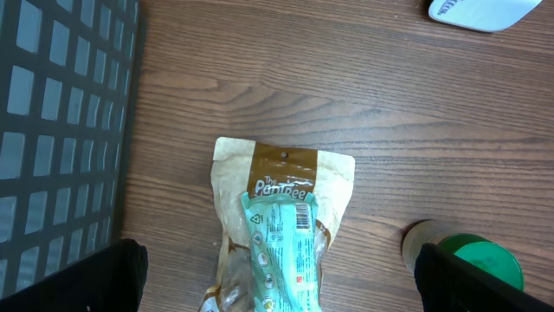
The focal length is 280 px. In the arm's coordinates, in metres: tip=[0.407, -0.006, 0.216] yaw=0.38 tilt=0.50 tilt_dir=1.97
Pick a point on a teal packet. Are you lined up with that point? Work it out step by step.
Teal packet: pixel (281, 215)
Spot straight below the gripper: (278, 198)
Gap right in the image ≈ 0.004 m
Gap up in the image ≈ -0.014 m
Image right, in the arm's axes = (cos(yaw), sin(yaw)) = (cos(0.38), sin(0.38)) = (0.929, 0.371)
Image up, in the arm's axes = (-sin(yaw), cos(yaw)) = (-0.371, 0.929)
Move = gap right · image right + gap up · image up = 0.004 · (0.929, 0.371) + (-0.014) · (-0.371, 0.929) = (0.009, -0.012) m
Target = tip + move = (0.407, -0.006) + (0.009, -0.012) = (0.416, -0.018) m
Distance to move = √(0.009² + (-0.012)²) = 0.015 m
Lined up (within 0.02 m)? 0.015 < 0.02, so yes
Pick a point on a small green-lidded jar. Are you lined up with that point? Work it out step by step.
Small green-lidded jar: pixel (472, 247)
Spot straight below the gripper: (278, 198)
Gap right in the image ≈ 0.159 m
Gap up in the image ≈ -0.032 m
Image right, in the arm's axes = (cos(yaw), sin(yaw)) = (cos(0.38), sin(0.38)) = (0.929, 0.371)
Image up, in the arm's axes = (-sin(yaw), cos(yaw)) = (-0.371, 0.929)
Move = gap right · image right + gap up · image up = 0.159 · (0.929, 0.371) + (-0.032) · (-0.371, 0.929) = (0.160, 0.029) m
Target = tip + move = (0.407, -0.006) + (0.160, 0.029) = (0.567, 0.023) m
Distance to move = √(0.160² + 0.029²) = 0.163 m
Lined up (within 0.02 m)? 0.163 ≥ 0.02, so no
